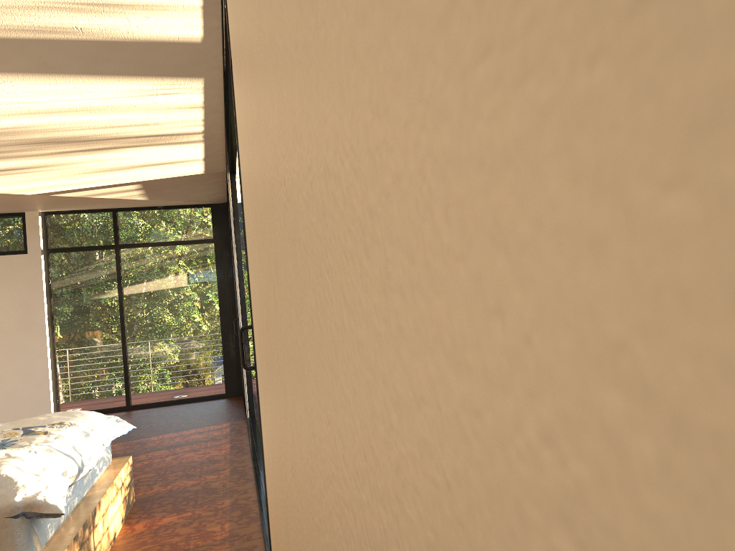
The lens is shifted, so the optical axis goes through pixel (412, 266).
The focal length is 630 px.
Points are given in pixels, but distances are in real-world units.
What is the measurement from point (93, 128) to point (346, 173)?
453 centimetres

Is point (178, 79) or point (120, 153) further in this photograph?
point (120, 153)

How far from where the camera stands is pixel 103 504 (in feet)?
9.53

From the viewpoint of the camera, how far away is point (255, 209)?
0.93 m

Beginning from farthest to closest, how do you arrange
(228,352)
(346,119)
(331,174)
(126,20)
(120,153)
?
(228,352), (120,153), (126,20), (331,174), (346,119)

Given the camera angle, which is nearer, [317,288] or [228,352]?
[317,288]

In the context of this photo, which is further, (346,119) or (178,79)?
(178,79)

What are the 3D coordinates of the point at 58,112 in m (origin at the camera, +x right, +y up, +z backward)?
(-2.10, 0.91, -3.77)

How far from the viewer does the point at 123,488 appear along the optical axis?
3415 mm

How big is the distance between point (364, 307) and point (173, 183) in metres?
6.63

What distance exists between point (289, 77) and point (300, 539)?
1.41 feet

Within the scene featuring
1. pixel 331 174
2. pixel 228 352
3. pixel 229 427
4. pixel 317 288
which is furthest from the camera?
pixel 228 352

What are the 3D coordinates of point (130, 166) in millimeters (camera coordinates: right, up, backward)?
(-2376, 838, -5355)

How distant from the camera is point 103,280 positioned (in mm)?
7742

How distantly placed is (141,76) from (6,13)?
0.97 meters

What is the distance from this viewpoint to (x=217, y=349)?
317 inches

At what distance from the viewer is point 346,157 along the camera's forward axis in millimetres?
243

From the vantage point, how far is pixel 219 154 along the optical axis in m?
5.69

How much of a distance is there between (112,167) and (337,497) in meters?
5.55

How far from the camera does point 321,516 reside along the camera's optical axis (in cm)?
42

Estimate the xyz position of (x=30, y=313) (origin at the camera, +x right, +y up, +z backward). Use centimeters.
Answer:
(-445, -56, -740)

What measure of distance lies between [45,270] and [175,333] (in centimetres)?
166

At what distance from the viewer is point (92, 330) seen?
25.1 feet
